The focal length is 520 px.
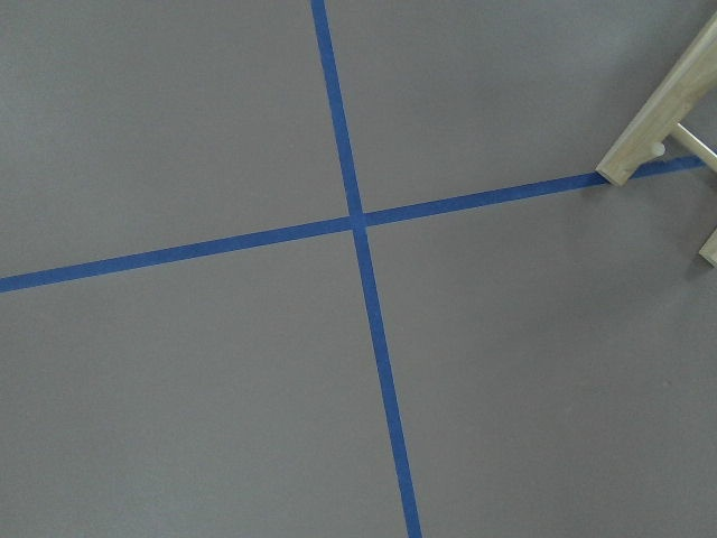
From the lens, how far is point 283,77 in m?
0.39

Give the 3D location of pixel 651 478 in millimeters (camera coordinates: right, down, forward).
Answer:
(225, 159, 397)

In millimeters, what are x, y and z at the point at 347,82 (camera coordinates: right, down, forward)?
(-8, -141, 389)

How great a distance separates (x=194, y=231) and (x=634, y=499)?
1.280 feet

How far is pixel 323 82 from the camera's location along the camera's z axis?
1.275ft

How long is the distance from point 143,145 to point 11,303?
0.493ft

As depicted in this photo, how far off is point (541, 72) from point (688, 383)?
26.4cm

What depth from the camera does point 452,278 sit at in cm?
39.1

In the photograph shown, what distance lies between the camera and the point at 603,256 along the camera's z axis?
15.59 inches

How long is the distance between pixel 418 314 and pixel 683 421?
0.22m

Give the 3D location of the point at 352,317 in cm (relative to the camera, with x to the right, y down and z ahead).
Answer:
(-0.5, 3.5, 38.8)

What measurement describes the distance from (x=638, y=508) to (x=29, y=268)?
0.49 metres

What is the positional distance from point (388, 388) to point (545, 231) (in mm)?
168

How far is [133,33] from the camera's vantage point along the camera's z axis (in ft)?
1.26

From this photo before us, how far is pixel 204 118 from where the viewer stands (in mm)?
384

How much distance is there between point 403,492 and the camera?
15.31 inches

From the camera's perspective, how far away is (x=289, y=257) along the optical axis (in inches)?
15.21

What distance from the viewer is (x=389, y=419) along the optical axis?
389 mm
